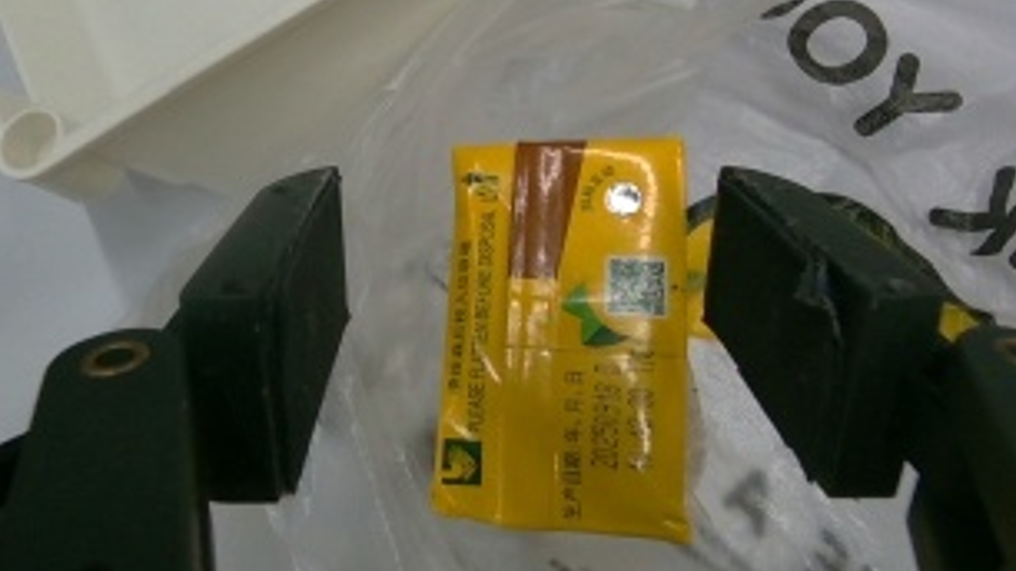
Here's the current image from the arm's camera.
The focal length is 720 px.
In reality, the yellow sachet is 39 millimetres wide.
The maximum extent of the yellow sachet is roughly 62 millimetres.
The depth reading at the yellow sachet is 115 millimetres.
